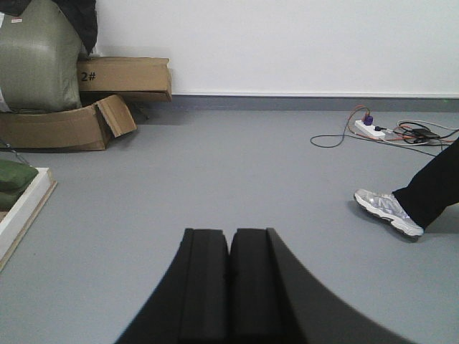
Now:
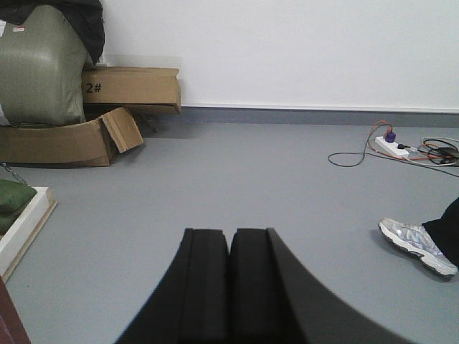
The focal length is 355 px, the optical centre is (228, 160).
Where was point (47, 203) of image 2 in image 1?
[48, 183]
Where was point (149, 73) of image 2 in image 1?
[141, 62]
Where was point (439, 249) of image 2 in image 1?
[407, 213]
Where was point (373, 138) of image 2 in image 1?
[352, 122]
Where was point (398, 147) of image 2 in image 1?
[375, 129]
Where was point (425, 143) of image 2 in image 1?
[400, 125]
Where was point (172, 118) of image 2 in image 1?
[163, 106]
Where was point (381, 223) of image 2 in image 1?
[356, 193]
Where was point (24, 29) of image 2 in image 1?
[21, 20]
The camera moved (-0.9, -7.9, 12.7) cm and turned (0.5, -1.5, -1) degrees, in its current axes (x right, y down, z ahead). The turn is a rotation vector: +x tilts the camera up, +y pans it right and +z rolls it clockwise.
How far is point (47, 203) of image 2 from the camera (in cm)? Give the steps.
In image 1: (48, 183)
Lens distortion: small
With the camera's turn undone = (48, 183) rotated by (-0.5, 1.5, 1) degrees = (59, 183)
Parallax in y = 183 - 203 = -20 px
Pixels from centre = 183 - 160 = 23 px
Depth = (focal length × move down - pixels from centre × move ahead) / parallax = (355 × (-7.9) - 23 × 12.7) / (-20) = (-2804.5 - 292.1) / (-20) = -3096.6 / (-20) = 154.8 cm
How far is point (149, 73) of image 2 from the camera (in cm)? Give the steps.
In image 1: (141, 62)
Lens distortion: small
With the camera's turn undone = (141, 62) rotated by (-0.5, 1.5, 1) degrees = (153, 64)
Parallax in y = 64 - 73 = -9 px, too small to triangulate
Depth by eye ≈ 198.0 cm
